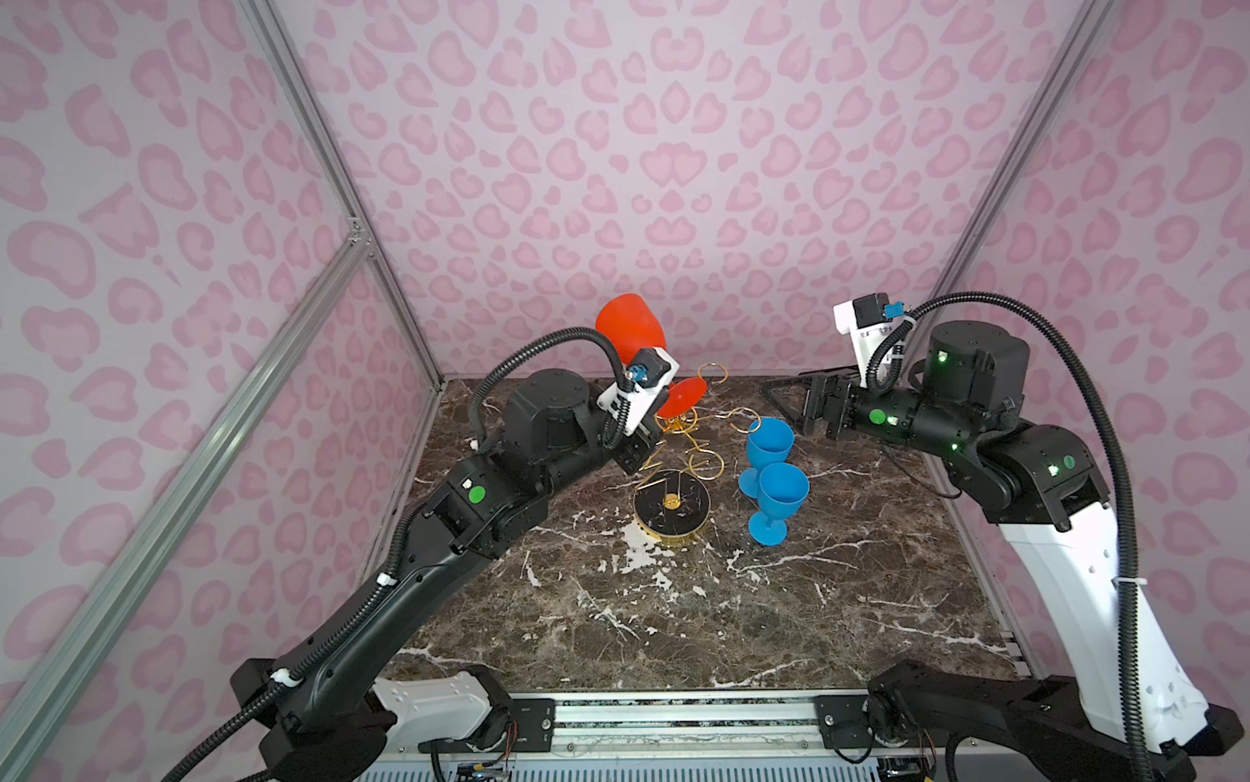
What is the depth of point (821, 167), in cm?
89.1
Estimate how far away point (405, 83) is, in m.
0.784
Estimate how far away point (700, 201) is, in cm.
93.9
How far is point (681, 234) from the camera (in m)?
0.987
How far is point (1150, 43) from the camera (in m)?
0.652
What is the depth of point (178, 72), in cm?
59.7
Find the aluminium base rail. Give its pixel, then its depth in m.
(624, 728), 0.757 m
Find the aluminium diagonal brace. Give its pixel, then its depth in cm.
(165, 508), 55.2 cm
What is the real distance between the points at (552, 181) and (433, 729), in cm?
87.5
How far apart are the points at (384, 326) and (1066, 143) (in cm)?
128.8
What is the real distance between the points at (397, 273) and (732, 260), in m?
0.713
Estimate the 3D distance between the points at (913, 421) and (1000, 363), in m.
0.097
